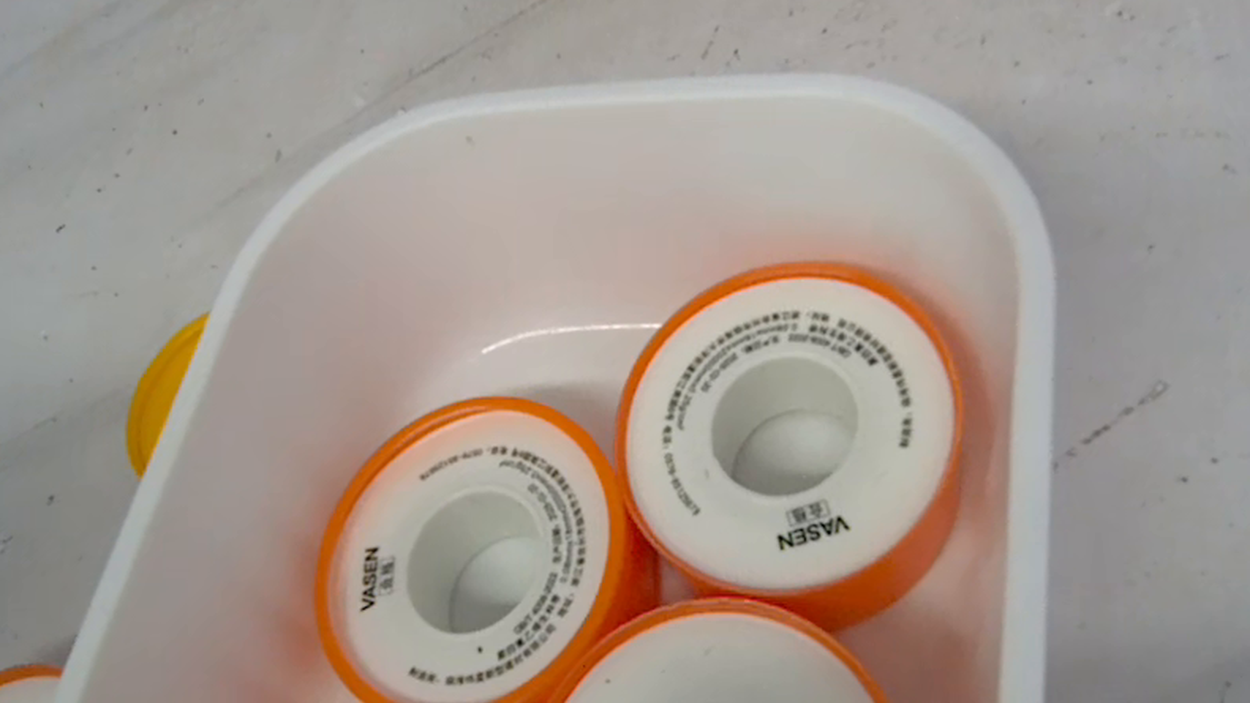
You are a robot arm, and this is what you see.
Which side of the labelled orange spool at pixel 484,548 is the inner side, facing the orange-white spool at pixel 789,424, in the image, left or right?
right

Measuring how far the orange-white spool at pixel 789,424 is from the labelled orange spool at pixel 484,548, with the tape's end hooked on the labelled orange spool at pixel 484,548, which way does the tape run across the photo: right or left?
right

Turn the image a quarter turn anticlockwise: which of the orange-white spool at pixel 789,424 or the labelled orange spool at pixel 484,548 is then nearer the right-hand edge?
the labelled orange spool

